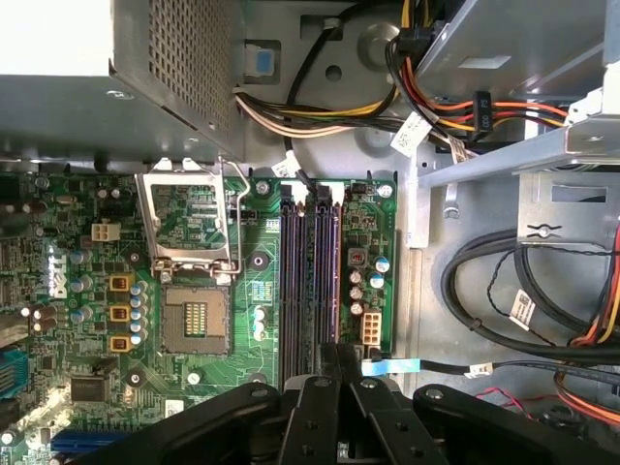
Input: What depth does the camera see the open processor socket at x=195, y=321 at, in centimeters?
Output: 23.0 cm
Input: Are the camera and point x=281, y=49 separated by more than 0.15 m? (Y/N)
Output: Y
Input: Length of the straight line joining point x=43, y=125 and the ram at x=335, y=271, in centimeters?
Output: 14.0 cm
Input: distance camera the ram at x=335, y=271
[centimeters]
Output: 20.1 cm
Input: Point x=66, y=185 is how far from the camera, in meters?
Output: 0.226 m
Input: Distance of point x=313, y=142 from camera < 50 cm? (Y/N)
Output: Y
